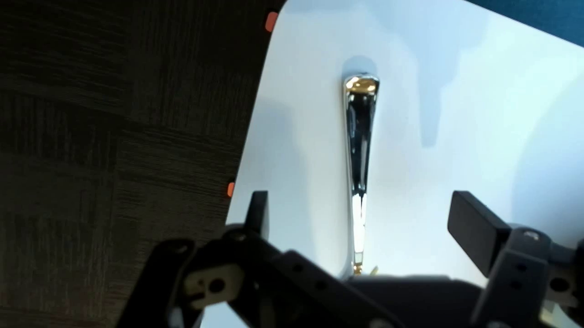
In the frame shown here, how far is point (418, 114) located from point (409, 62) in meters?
0.027

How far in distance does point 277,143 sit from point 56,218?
0.901 m

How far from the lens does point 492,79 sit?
6.60 inches

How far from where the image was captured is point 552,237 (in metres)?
0.205

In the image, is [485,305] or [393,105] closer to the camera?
[485,305]

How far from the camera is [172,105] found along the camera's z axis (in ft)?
2.488

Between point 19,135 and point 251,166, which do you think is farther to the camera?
point 19,135

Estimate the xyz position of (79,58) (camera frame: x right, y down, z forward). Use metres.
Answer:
(-0.455, -0.227, 0.710)

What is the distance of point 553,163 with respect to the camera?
187 millimetres

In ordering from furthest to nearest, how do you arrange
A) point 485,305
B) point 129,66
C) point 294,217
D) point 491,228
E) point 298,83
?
1. point 129,66
2. point 294,217
3. point 298,83
4. point 491,228
5. point 485,305

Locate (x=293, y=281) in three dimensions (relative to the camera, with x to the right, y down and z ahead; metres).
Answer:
(0.000, 0.030, 0.086)

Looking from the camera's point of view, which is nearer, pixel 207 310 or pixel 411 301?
pixel 411 301

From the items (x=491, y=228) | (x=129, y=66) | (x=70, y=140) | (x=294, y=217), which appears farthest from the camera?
(x=70, y=140)

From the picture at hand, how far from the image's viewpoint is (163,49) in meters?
0.716

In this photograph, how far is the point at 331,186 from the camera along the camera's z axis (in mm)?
182

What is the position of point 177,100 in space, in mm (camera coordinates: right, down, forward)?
(-263, -144, 755)

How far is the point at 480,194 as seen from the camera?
0.626 feet

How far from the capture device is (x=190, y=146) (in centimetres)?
79.5

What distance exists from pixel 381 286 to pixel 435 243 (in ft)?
0.406

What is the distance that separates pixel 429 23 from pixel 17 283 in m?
1.165

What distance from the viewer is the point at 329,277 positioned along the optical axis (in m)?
0.088

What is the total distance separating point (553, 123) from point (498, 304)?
0.148 m

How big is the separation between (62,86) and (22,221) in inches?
14.65
